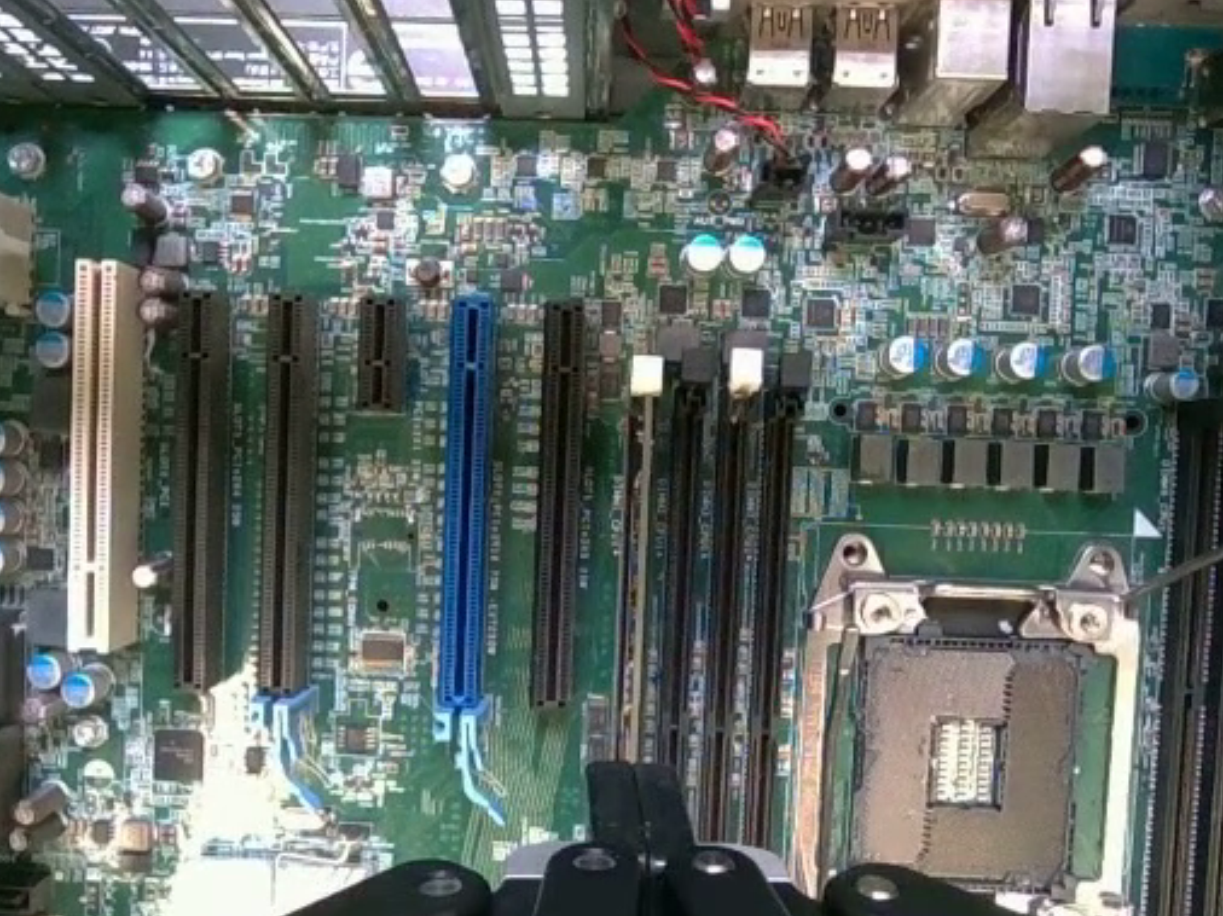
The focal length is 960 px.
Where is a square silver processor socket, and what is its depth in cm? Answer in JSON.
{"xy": [975, 748], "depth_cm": 21.6}
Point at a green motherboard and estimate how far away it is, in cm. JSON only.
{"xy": [371, 542], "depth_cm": 22.0}
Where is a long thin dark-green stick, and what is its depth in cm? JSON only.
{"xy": [639, 588], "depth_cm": 21.3}
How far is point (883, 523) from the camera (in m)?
0.215
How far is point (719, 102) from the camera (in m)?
0.195
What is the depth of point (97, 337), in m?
0.206
